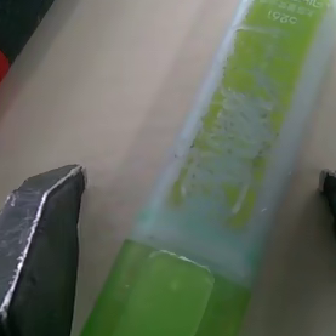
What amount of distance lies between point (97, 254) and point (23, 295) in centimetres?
4.1

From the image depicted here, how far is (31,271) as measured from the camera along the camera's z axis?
0.217ft

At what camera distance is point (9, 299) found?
60mm

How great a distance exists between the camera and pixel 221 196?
0.303ft

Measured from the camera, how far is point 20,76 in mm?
117

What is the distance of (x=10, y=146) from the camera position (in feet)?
0.364

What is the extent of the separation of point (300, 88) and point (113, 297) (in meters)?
0.056

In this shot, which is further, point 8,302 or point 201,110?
point 201,110

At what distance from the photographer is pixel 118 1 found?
0.124m

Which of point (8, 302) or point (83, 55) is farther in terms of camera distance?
point (83, 55)

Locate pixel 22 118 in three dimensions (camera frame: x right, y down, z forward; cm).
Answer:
(-3.5, -1.2, 11.3)

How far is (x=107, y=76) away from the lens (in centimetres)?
11.7

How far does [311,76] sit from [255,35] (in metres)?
0.015

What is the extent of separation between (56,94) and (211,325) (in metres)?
0.064

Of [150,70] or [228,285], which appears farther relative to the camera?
[150,70]

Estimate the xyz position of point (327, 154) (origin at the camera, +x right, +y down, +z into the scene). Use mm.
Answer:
(36, -3, 109)

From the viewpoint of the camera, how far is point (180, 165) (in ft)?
0.311
